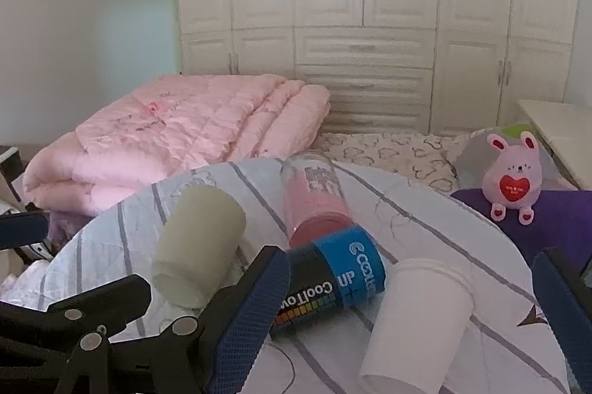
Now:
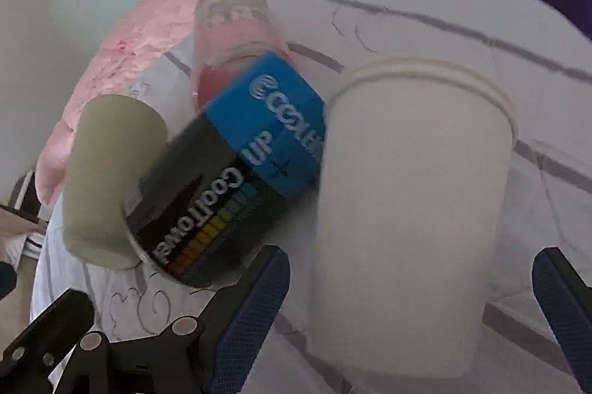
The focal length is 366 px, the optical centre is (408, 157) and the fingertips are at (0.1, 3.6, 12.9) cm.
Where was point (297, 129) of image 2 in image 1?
[367, 276]
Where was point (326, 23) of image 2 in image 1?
[370, 209]
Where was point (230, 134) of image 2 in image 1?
[333, 266]
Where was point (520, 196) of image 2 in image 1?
[468, 341]
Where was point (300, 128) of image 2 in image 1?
[368, 276]
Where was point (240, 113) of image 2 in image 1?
[340, 257]
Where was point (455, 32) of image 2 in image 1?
[452, 247]
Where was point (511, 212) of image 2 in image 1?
[462, 348]
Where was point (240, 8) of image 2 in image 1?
[331, 183]
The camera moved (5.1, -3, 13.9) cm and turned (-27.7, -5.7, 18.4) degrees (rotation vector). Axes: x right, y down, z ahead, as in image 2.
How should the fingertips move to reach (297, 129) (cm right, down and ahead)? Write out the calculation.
Match in image 1: (367, 276)
Lens distortion: small
With the camera's turn undone = (367, 276) rotated by (27.7, 5.7, -18.4) degrees = (415, 98)
Disparity in x = 415 - 297 = 118 px
Pixels from centre = 415 - 408 = 7 px
Depth = (focal length × move right - pixels from centre × move ahead) / disparity = (366 × 5.1 - 7 × 13.9) / 118 = (1866.6 - 97.3) / 118 = 1769.3 / 118 = 15.0 cm
Right of the camera ≈ -4.7 cm
Down from the camera ≈ -1.2 cm
Offset = (right, down, depth) - fingertips = (-4.7, -1.2, 15.0) - (0.1, 3.6, 12.9) = (-4.8, -4.8, 2.1) cm
Between the fingers? no
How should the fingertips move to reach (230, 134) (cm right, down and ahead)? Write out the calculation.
Match in image 1: (333, 266)
Lens distortion: too large to triangulate
Depth by eye ≈ 13.6 cm
Right of the camera ≈ -7.2 cm
Down from the camera ≈ -0.9 cm
Offset = (right, down, depth) - fingertips = (-7.2, -0.9, 13.6) - (0.1, 3.6, 12.9) = (-7.3, -4.5, 0.7) cm
Between the fingers? no
